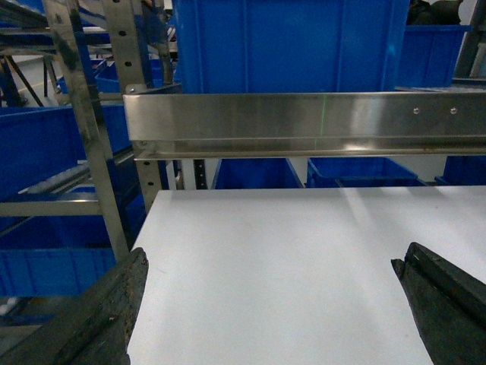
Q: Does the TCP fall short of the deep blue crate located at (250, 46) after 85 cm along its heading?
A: nope
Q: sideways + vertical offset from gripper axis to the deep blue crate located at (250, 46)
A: left by 0.5 cm / up by 2.7 cm
